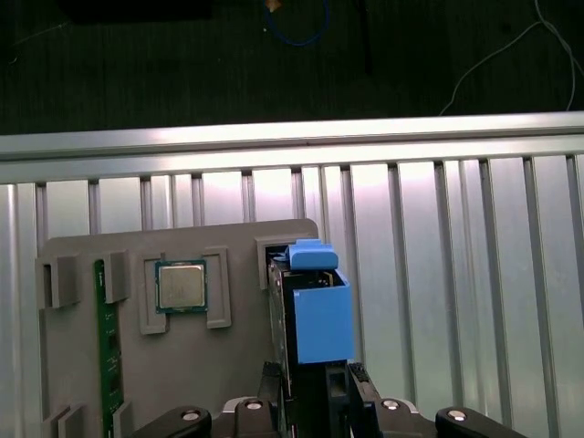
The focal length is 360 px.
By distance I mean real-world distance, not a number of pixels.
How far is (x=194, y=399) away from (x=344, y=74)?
1.11 meters

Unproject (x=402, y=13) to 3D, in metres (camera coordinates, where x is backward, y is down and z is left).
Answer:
(-1.191, -0.699, -0.369)

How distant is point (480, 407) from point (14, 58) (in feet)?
4.68

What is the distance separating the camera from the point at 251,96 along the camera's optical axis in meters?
1.13

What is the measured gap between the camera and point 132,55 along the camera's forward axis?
3.646 feet

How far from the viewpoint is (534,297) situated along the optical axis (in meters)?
0.30

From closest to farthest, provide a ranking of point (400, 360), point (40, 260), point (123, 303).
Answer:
point (40, 260)
point (123, 303)
point (400, 360)

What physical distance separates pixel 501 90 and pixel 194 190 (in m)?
1.26

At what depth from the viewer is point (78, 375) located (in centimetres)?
26.1

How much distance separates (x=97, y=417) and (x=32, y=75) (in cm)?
120.3

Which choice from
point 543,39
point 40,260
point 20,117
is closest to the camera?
point 40,260

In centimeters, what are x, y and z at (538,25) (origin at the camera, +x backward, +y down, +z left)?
(-122.0, -67.6, -84.2)

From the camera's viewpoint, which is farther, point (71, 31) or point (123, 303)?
point (71, 31)

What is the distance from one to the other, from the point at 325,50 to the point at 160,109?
1.831 feet

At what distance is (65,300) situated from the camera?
24.9 centimetres

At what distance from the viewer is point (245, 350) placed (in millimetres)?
271

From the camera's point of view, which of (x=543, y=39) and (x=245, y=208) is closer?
(x=245, y=208)

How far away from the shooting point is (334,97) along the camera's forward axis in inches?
45.37

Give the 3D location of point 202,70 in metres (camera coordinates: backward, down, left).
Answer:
(-1.127, -0.478, 0.283)

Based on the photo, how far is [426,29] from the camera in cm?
119.2

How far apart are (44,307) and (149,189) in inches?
4.27

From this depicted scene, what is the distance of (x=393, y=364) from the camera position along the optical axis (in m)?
0.29

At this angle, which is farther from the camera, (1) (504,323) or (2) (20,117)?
(2) (20,117)
